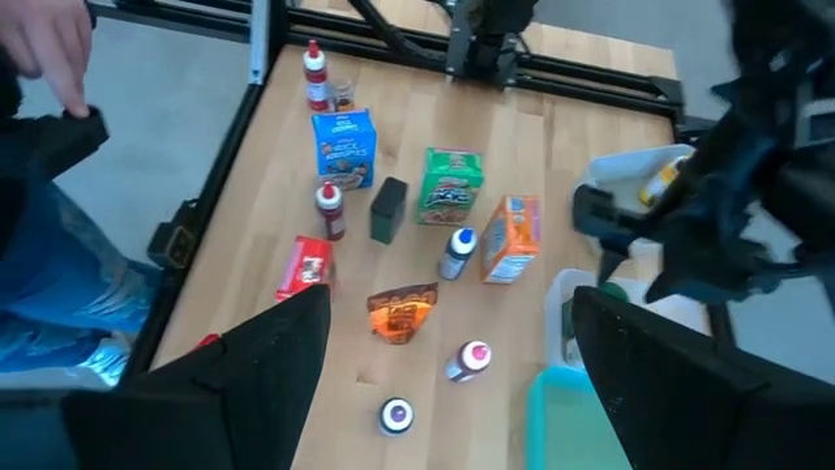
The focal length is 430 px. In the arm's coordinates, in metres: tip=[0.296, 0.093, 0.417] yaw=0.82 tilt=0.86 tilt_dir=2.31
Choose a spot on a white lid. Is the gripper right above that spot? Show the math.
White lid: at (395, 413)
Spot straight below the gripper: (393, 418)
Offset right in the image ≈ 0.002 m
Offset up in the image ≈ 0.005 m
Image right, in the arm's axes = (cos(yaw), sin(yaw)) = (cos(0.82), sin(0.82)) = (0.682, 0.731)
Image up, in the arm's axes = (-sin(yaw), cos(yaw)) = (-0.731, 0.682)
Move = offset right × image right + offset up × image up = 0.002 × (0.682, 0.731) + 0.005 × (-0.731, 0.682) = (-0.002, 0.005) m
New position = tip + move = (0.296, 0.093) + (-0.002, 0.005) = (0.294, 0.098) m
Length of the move = √((-0.002)² + 0.005²) = 0.005 m
Lined up (within 0.02 m)? 0.005 < 0.02, so yes
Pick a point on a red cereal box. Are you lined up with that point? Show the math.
Red cereal box: at (311, 269)
Spot straight below the gripper: (393, 418)
Offset right in the image ≈ -0.089 m
Offset up in the image ≈ 0.137 m
Image right, in the arm's axes = (cos(yaw), sin(yaw)) = (cos(0.82), sin(0.82)) = (0.682, 0.731)
Image up, in the arm's axes = (-sin(yaw), cos(yaw)) = (-0.731, 0.682)
Move = offset right × image right + offset up × image up = -0.089 × (0.682, 0.731) + 0.137 × (-0.731, 0.682) = (-0.161, 0.028) m
New position = tip + move = (0.296, 0.093) + (-0.161, 0.028) = (0.135, 0.121) m
Length of the move = √((-0.161)² + 0.028²) = 0.163 m
Lined up (within 0.02 m)? 0.163 ≥ 0.02, so no
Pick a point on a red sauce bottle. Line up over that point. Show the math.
Red sauce bottle: at (329, 193)
Spot straight below the gripper: (393, 418)
Offset right in the image ≈ -0.084 m
Offset up in the image ≈ 0.244 m
Image right, in the arm's axes = (cos(yaw), sin(yaw)) = (cos(0.82), sin(0.82)) = (0.682, 0.731)
Image up, in the arm's axes = (-sin(yaw), cos(yaw)) = (-0.731, 0.682)
Move = offset right × image right + offset up × image up = -0.084 × (0.682, 0.731) + 0.244 × (-0.731, 0.682) = (-0.236, 0.105) m
New position = tip + move = (0.296, 0.093) + (-0.236, 0.105) = (0.060, 0.198) m
Length of the move = √((-0.236)² + 0.105²) = 0.258 m
Lined up already (within 0.02 m)? 0.258 ≥ 0.02, so no
